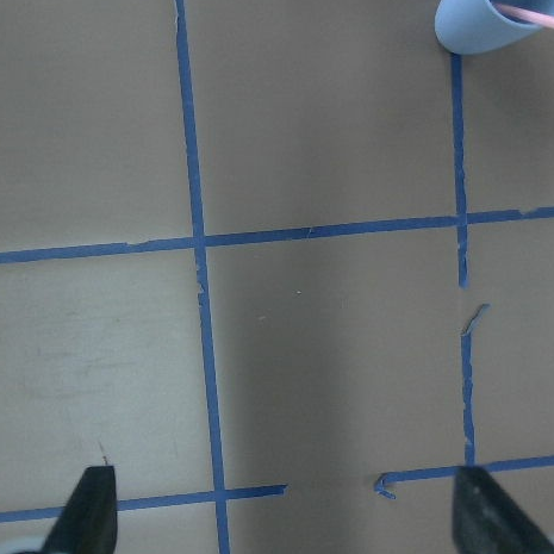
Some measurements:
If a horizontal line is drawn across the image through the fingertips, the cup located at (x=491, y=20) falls above it.
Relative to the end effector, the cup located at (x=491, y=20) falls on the right.
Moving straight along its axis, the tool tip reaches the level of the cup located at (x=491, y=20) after 0.260 metres.
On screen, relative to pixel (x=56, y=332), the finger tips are lower.
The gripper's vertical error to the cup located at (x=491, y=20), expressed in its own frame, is 0.220 metres up.
